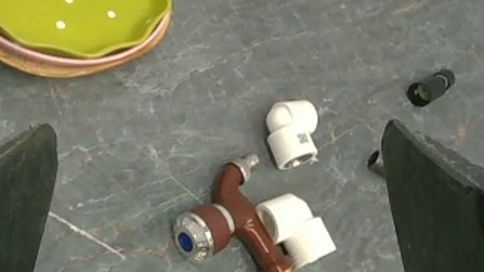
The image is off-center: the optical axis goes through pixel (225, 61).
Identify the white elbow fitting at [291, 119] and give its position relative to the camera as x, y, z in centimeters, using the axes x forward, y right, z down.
(51.7, 5.9, 5.1)

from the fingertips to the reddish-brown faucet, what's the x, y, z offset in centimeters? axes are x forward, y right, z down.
(26.7, -1.2, 10.2)

